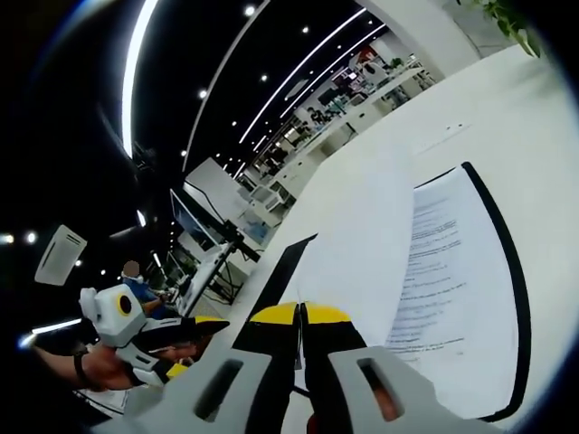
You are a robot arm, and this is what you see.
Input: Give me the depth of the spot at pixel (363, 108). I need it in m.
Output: 1.909
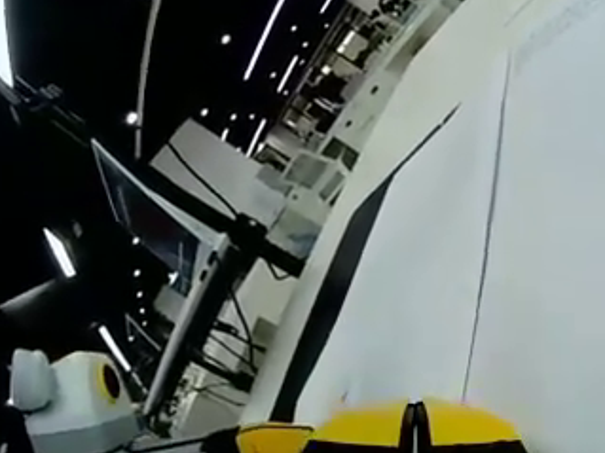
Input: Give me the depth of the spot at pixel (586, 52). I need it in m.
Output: 0.145
